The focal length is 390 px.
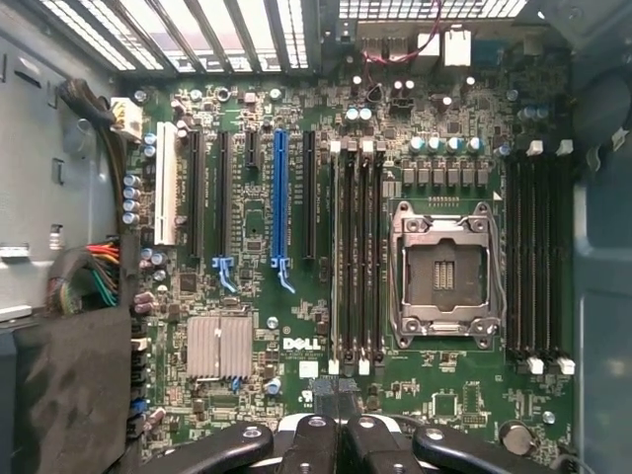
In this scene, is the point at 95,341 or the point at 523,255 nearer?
the point at 95,341

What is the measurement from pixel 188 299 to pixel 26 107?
0.150m

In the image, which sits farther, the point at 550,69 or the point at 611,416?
the point at 550,69

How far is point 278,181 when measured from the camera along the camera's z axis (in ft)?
0.897

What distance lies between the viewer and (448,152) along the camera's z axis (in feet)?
0.912

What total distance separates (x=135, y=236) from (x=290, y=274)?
4.45 inches

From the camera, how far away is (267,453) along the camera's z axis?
84 millimetres

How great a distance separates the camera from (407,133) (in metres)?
0.280

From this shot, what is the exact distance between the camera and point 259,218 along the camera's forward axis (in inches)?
11.08

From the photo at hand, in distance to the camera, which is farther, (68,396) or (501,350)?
(501,350)

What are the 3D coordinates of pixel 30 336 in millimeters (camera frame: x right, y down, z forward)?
(-128, 42, 172)

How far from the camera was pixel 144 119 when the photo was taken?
28.6cm

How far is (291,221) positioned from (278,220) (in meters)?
0.012

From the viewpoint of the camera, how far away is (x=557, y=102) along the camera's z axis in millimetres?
277

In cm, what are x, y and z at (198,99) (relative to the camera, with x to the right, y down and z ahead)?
(-8.5, -10.5, 28.4)

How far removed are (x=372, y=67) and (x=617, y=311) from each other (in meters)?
0.224

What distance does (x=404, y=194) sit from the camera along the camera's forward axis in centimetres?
27.8

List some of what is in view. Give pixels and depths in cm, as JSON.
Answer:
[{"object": "motherboard", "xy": [247, 396], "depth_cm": 27.8}, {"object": "open socket", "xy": [441, 274], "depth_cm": 27.5}]
